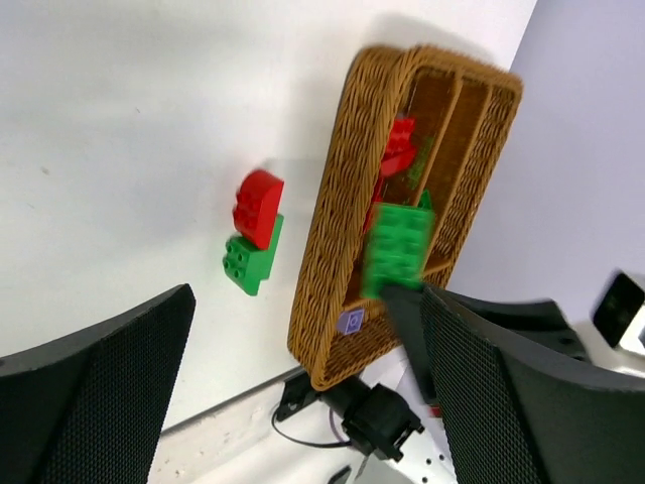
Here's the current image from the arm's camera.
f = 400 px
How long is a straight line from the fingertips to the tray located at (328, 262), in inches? 10.5 inches.
